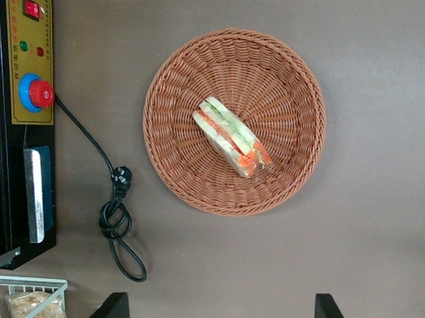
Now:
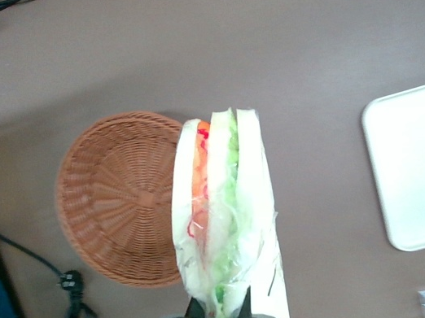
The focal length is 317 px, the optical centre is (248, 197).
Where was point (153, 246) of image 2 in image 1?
[218, 174]
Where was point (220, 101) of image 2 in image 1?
[342, 62]
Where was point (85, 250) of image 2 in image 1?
[157, 151]
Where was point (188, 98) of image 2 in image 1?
[314, 45]
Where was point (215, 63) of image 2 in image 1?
[354, 22]
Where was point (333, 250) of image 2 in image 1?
[379, 239]
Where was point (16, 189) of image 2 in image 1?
[98, 64]
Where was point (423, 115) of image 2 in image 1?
out of view
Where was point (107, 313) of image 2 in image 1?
[142, 223]
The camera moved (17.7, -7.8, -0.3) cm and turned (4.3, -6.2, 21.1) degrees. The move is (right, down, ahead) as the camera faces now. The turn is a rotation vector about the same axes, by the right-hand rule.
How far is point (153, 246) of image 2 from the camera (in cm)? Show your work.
Match in image 1: (218, 174)
Lens distortion: small
Corrected for the turn = (218, 174) rotated by (-4.3, 6.2, -21.1) degrees = (250, 203)
Disparity in x = 250 - 153 = 97 px
Pixels from centre = 250 - 248 = 2 px
Depth = (focal length * move right - pixels from centre * move ahead) / disparity = (317 * 17.7 - 2 * (-0.3)) / 97 = (5610.9 - (-0.6)) / 97 = 5611.5 / 97 = 57.9 cm
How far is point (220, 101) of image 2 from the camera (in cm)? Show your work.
Match in image 1: (342, 62)
Lens distortion: small
Corrected for the turn = (342, 62) rotated by (-4.3, 6.2, -21.1) degrees = (325, 55)
Disparity in x = 325 - 220 = 105 px
Pixels from centre = 325 - 248 = 77 px
Depth = (focal length * move right - pixels from centre * move ahead) / disparity = (317 * 17.7 - 77 * (-0.3)) / 105 = (5610.9 - (-23.1)) / 105 = 5634 / 105 = 53.7 cm
